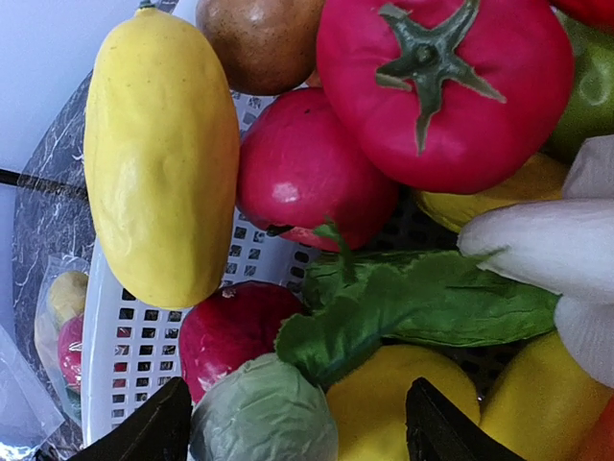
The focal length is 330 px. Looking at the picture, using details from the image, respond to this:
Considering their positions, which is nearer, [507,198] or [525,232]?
[525,232]

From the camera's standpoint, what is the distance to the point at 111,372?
0.14 metres

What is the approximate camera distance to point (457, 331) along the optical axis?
0.11 meters

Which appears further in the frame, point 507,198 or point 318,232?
point 318,232

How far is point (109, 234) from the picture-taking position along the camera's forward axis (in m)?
0.10

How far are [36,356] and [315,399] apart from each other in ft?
2.17

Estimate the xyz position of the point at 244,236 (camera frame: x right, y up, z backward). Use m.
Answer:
(-0.031, -0.003, -0.185)

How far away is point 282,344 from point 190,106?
0.243 ft

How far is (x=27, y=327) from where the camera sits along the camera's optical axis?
503 millimetres

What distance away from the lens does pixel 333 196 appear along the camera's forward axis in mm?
117

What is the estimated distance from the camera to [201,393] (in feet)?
0.42

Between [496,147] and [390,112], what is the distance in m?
0.03

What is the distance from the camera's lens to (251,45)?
11.7 cm

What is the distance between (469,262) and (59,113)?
730mm

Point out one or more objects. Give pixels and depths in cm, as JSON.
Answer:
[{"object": "food", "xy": [446, 86], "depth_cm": 6.8}, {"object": "white basket", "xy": [125, 355], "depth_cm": 14.8}, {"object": "pale green ball", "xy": [264, 418], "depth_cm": 7.5}]

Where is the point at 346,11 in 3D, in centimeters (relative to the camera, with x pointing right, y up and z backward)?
(1.3, 5.9, -7.5)

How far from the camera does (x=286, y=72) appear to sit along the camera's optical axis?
0.425 ft

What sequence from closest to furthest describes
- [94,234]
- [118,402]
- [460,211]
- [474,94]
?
[474,94], [460,211], [118,402], [94,234]
